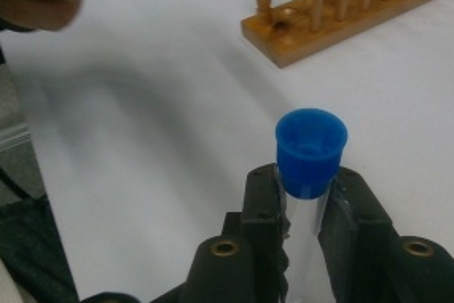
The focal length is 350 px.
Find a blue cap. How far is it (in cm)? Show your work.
Pixel: (311, 149)
Edge pixels: (276, 153), (341, 153)
Span in the image = 341 − 276 = 65 px
Physical span ≈ 1.3 cm
Distance = focal length × physical span ÷ span in the image = 350 × 1.3 ÷ 65 = 7.0 cm
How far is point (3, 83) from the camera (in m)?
1.36
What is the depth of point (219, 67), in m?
0.31
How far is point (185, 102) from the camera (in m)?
0.29
